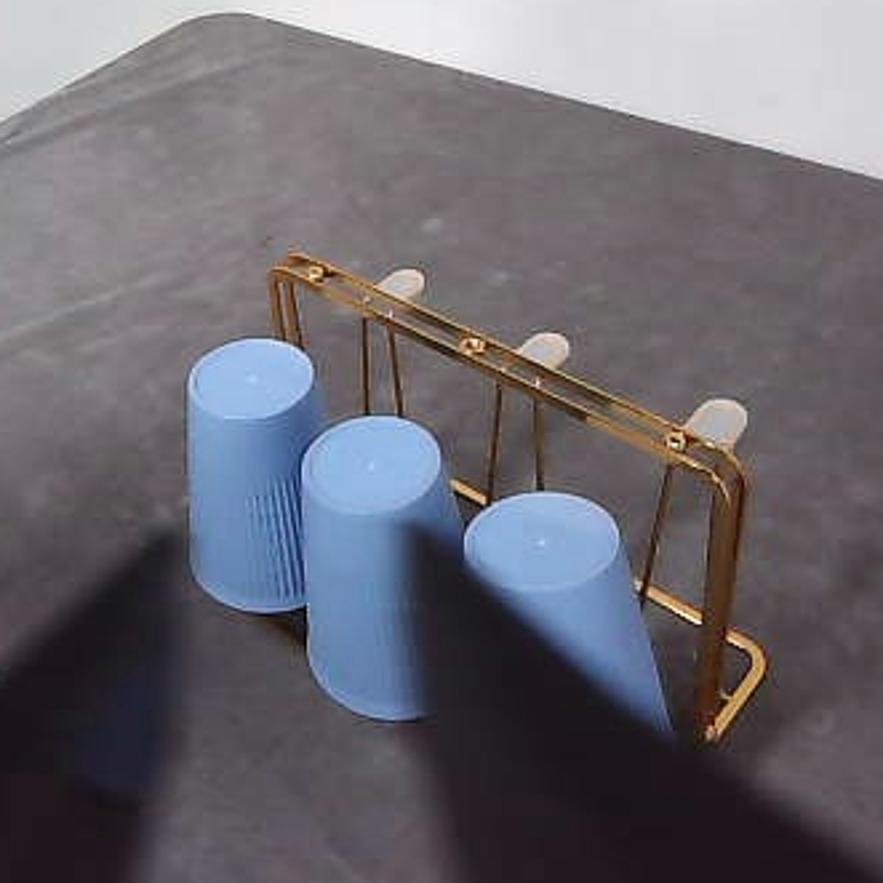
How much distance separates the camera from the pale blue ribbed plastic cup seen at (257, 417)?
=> Around 0.510 metres
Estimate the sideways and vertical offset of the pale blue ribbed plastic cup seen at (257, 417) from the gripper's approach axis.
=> Left by 0.013 metres, down by 0.167 metres
